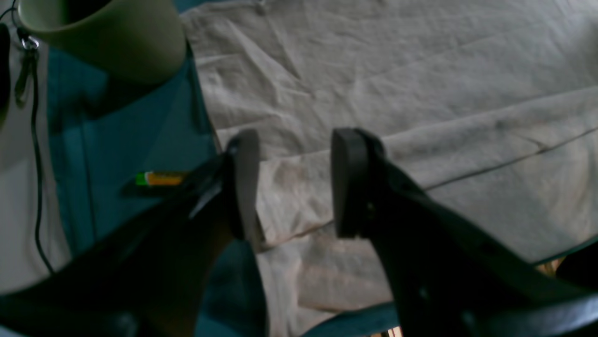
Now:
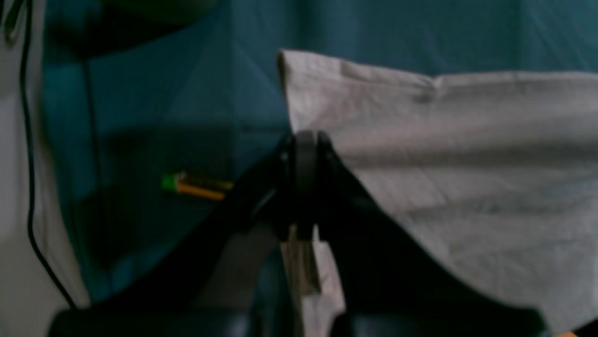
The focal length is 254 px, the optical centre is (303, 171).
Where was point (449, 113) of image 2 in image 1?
[341, 88]
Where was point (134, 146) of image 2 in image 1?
[114, 160]
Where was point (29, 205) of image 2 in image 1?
[34, 222]
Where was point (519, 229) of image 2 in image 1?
[430, 164]
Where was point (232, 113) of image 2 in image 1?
[184, 121]
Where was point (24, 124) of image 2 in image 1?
[33, 161]
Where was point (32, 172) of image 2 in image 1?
[37, 196]
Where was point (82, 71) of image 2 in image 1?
[75, 116]
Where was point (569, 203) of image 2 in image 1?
[463, 135]
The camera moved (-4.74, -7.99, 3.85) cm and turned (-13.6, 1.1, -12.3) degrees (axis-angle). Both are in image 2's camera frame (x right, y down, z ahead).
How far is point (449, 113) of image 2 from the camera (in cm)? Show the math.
Match in image 1: (341, 88)
Lens distortion: small
Without the rotation = (341, 88) rotated by (13.6, -1.1, 12.3) degrees = (366, 26)
Shift in y = 26 − 113 = -87 px
Pixels from centre = 26 − 171 = -145 px
Depth = (focal length × move down − pixels from centre × move ahead) / shift = (254 × (-7.99) − (-145) × 3.85) / (-87) = (-2029.46 − (-558.25)) / (-87) = -1471.21 / (-87) = 16.9 cm
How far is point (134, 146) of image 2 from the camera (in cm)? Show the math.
Match in image 1: (114, 160)
Lens distortion: small
Without the rotation = (114, 160) rotated by (13.6, -1.1, 12.3) degrees = (109, 53)
Shift in y = 53 − 146 = -93 px
Pixels from centre = 53 − 171 = -118 px
Depth = (focal length × move down − pixels from centre × move ahead) / shift = (254 × (-7.99) − (-118) × 3.85) / (-93) = (-2029.46 − (-454.3)) / (-93) = -1575.16 / (-93) = 16.9 cm
